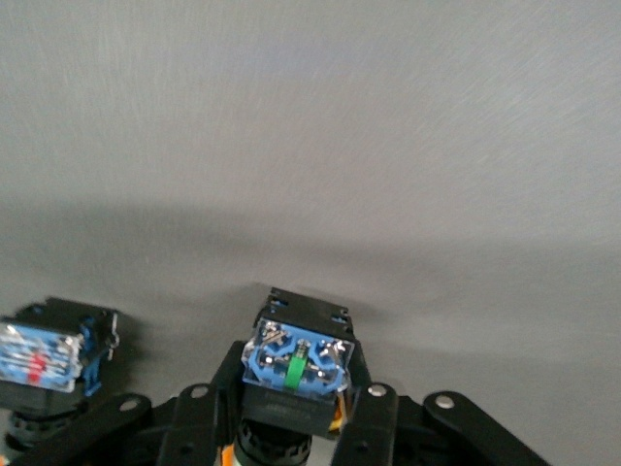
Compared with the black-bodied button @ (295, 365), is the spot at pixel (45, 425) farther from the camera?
Yes.
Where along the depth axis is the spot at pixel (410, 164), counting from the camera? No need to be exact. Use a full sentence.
The estimated depth of the spot at pixel (410, 164) from the camera is 6 inches.
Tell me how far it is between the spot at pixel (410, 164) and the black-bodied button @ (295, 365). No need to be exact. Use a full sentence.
distance from the spot at pixel (410, 164) to the black-bodied button @ (295, 365) is roughly 4 inches
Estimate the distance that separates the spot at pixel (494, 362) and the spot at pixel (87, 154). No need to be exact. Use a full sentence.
The actual distance between the spot at pixel (494, 362) and the spot at pixel (87, 154) is close to 8 inches.
